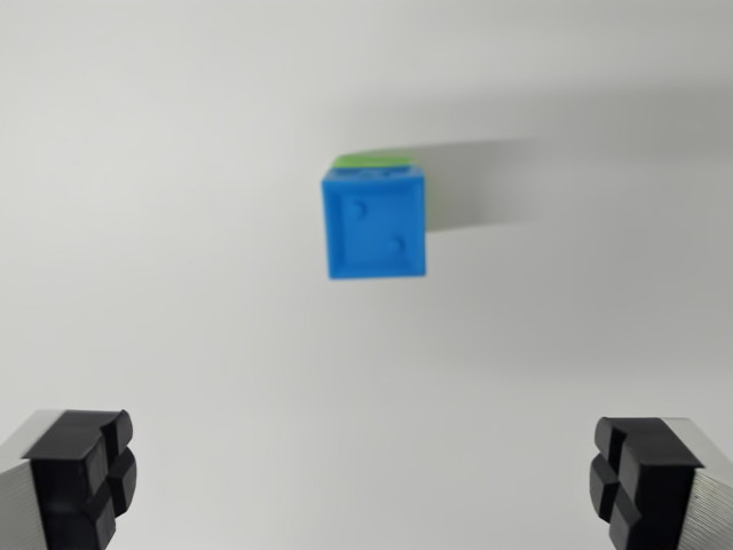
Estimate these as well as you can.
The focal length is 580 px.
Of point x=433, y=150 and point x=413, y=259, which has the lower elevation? point x=433, y=150
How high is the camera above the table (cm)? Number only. 40.2
